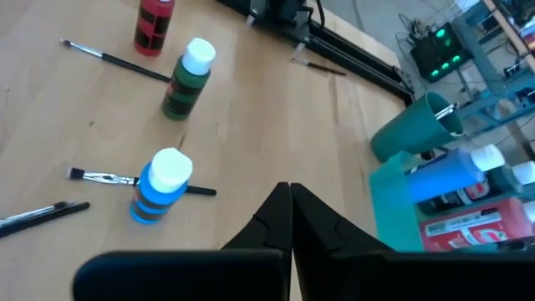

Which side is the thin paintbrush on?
left
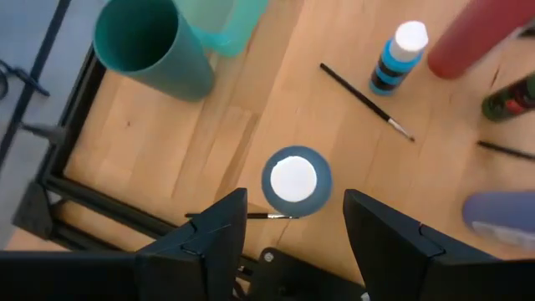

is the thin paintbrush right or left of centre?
right
